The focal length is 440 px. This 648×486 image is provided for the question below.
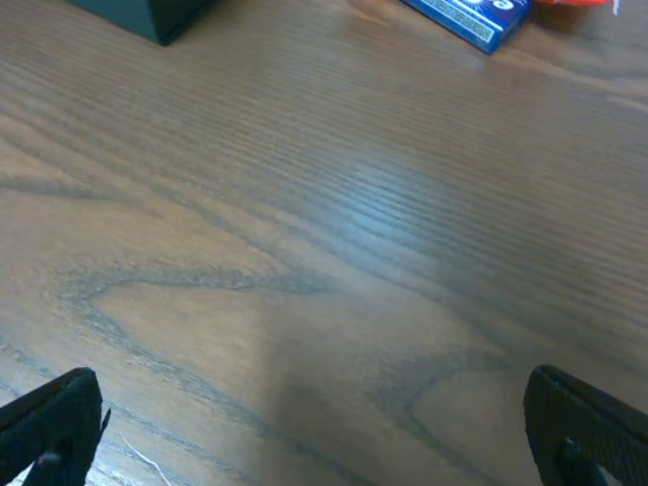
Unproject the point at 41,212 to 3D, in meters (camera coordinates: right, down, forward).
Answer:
(-0.131, -0.014, 0.196)

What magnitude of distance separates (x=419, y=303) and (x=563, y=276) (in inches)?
2.85

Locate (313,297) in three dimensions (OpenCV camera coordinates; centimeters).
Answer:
(-0.5, 2.4, 19.1)

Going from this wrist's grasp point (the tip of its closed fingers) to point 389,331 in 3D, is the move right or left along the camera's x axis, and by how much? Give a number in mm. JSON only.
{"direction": "right", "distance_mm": 32}

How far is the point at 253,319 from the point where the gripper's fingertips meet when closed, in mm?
93

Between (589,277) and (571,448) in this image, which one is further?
(589,277)

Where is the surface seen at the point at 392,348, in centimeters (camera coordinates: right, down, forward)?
(2.8, 4.4, 18.5)

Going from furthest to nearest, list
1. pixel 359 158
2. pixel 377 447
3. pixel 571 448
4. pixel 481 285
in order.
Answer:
1. pixel 359 158
2. pixel 481 285
3. pixel 377 447
4. pixel 571 448

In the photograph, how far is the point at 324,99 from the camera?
0.796 feet

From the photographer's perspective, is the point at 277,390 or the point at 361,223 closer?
the point at 277,390

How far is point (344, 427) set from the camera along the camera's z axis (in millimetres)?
169

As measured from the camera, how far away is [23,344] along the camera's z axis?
0.558ft

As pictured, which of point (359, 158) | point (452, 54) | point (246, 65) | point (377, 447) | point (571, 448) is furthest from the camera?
point (452, 54)

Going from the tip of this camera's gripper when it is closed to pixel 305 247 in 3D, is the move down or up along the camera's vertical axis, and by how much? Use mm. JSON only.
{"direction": "up", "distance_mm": 32}

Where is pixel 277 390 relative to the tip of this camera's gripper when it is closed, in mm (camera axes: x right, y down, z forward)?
(-15, 24, 78)

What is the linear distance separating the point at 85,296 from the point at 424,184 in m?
0.17

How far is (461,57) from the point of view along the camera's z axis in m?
0.27

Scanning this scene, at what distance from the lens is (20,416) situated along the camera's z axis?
0.07 meters

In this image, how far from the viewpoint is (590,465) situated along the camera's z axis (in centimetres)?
7.4

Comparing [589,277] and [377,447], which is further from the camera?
[589,277]

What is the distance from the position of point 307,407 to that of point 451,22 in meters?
0.24

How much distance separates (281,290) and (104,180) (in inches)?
4.03

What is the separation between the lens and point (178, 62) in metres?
0.24

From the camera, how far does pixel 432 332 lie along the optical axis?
0.19 metres

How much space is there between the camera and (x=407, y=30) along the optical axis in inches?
10.83

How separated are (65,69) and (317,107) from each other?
0.14 meters

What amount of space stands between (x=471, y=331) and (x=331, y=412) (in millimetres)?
70
